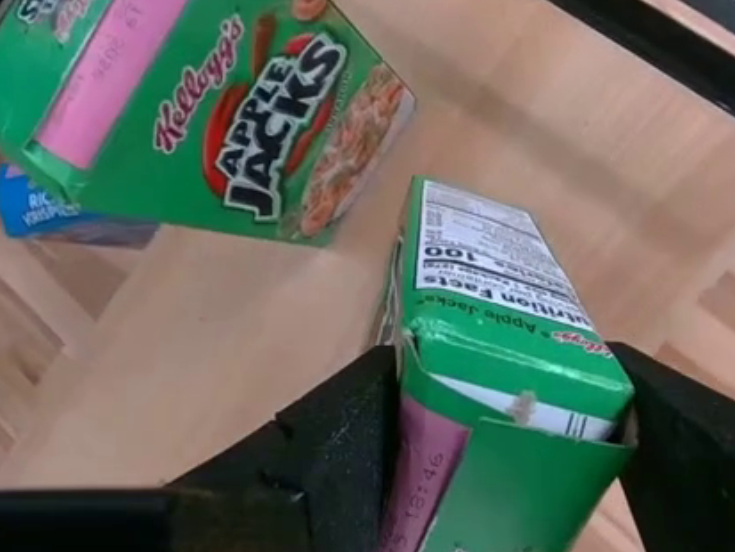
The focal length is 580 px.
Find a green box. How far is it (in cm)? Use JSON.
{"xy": [516, 389], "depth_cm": 8.3}
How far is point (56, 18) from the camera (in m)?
0.116
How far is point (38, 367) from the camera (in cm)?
44.9
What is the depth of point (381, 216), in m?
0.232
